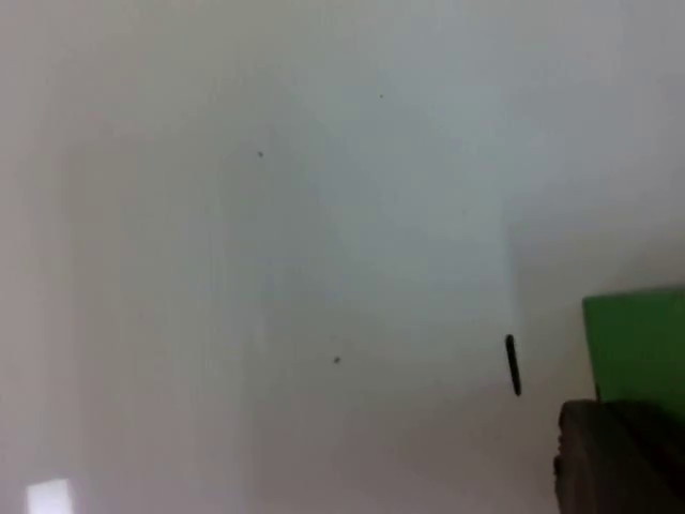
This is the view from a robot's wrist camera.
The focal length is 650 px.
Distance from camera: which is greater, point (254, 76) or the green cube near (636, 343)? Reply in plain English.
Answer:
Probably point (254, 76).
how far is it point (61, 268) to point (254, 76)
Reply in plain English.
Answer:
I'd say 5.5 cm.
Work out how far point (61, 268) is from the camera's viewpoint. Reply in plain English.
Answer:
13.1 cm.
